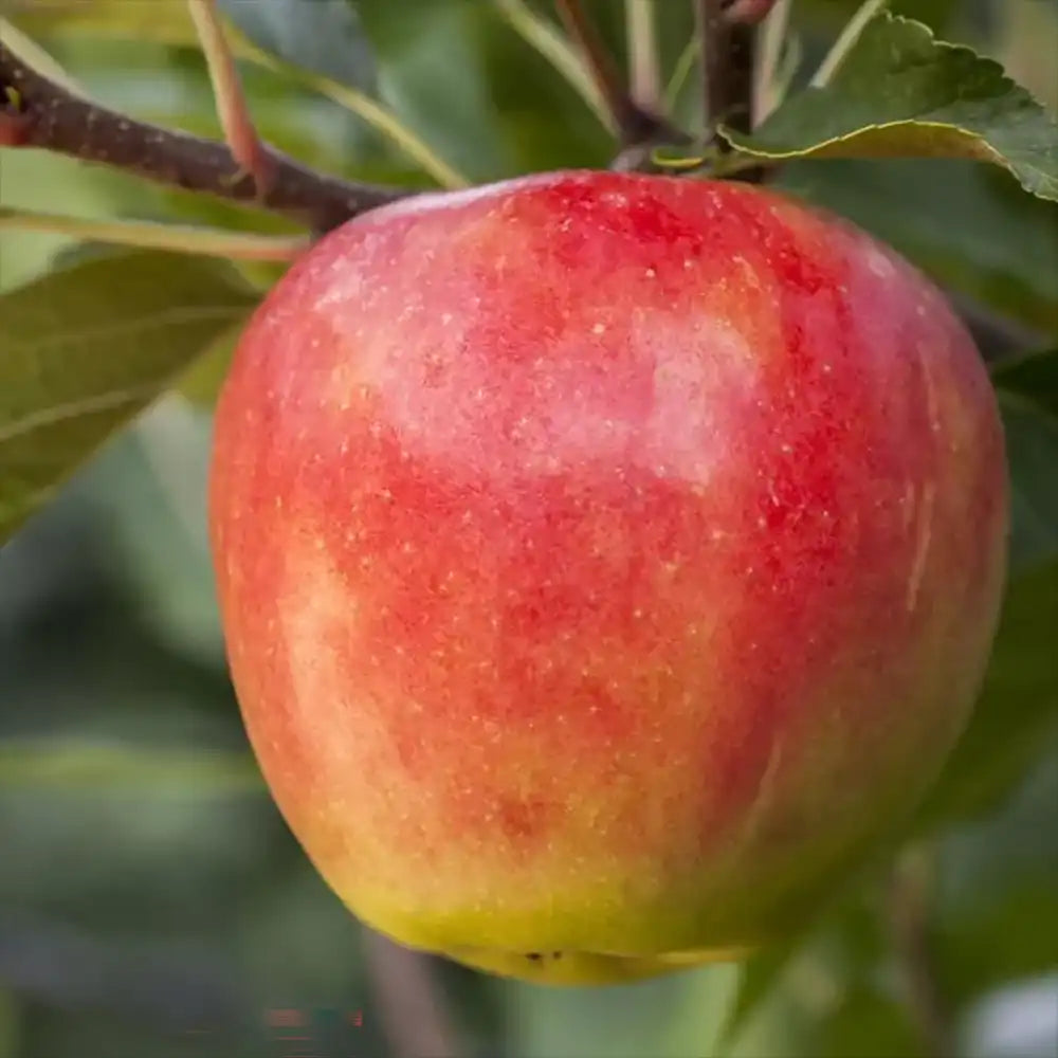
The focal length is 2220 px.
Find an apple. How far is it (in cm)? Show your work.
Pixel: (604, 565)
Edge pixels: (414, 946), (782, 197)
Apparent size = √((782 − 414)² + (946 − 197)²) = 835 px
True size ≈ 7.9 cm
Distance = focal length × true size ÷ apparent size = 2220 × 7.9 ÷ 835 = 21.0 cm
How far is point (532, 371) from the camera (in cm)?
20.4
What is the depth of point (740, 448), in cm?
20.5
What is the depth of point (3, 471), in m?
0.25
